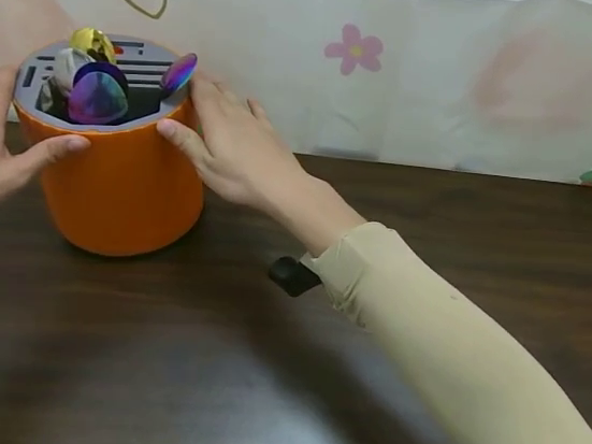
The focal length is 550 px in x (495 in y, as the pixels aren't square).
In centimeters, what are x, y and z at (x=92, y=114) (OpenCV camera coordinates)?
(-16.7, -9.9, 46.3)

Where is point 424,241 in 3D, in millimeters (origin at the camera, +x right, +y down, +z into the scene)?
(156, 26, 659)

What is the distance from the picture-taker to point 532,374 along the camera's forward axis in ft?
1.124

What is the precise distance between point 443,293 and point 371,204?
342mm

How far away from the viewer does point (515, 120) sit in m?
0.652

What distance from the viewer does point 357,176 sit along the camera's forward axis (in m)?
0.745

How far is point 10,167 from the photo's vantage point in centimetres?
42.5

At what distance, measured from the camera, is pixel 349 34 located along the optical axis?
605 mm

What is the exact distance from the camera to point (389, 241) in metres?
0.405

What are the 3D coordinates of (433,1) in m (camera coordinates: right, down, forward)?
(0.142, -0.253, 0.543)

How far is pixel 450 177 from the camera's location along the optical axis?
0.744m

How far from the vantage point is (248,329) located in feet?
1.965

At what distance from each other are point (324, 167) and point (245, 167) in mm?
336

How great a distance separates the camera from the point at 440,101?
0.643 metres
